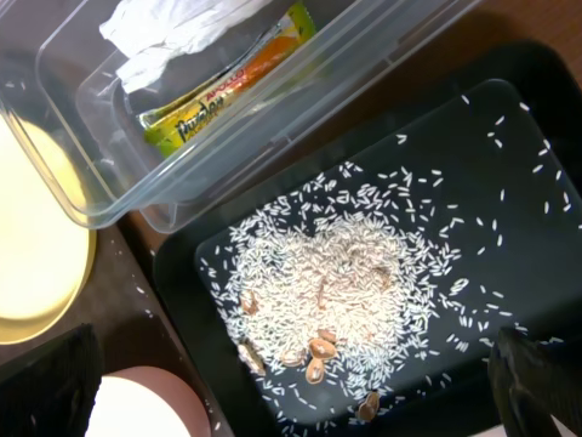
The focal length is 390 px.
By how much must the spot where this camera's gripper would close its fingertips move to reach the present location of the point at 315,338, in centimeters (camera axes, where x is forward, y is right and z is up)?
(18.1, 1.8, -4.9)

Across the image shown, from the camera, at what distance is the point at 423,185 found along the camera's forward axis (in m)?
0.25

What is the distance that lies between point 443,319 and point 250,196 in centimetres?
15.2

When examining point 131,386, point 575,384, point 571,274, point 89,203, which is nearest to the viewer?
point 575,384

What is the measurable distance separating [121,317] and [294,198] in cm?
16.9

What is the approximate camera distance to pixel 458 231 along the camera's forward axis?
25.1 centimetres

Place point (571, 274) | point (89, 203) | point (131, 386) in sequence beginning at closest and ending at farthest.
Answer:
point (89, 203) < point (571, 274) < point (131, 386)

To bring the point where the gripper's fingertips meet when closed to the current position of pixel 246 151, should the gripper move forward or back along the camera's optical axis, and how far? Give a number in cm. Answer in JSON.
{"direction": "forward", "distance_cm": 16.1}

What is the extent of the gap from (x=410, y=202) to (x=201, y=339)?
17.0cm

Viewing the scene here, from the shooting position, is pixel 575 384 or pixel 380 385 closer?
pixel 575 384

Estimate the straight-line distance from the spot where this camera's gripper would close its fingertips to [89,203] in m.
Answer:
0.16

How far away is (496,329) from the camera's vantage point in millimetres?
249

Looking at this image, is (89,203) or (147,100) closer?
(89,203)

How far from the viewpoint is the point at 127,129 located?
303mm

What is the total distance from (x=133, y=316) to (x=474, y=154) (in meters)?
0.27

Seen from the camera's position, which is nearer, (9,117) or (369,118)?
(9,117)

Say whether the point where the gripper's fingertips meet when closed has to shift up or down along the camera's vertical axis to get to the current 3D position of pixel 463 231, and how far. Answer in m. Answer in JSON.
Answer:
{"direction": "up", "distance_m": 0.026}

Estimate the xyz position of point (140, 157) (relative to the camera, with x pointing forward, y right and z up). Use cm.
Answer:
(30.2, -11.6, 4.7)

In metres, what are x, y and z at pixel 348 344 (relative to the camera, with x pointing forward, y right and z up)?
(0.271, 0.040, -0.086)

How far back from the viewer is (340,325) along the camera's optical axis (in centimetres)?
27.1

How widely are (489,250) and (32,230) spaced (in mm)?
350

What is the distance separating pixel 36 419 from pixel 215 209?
21.1cm

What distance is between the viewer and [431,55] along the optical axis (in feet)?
0.82

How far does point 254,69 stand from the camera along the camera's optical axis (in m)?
0.26

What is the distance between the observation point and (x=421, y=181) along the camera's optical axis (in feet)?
0.83

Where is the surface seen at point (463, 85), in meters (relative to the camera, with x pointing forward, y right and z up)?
(0.240, 0.106, 0.082)

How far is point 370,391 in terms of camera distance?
0.27m
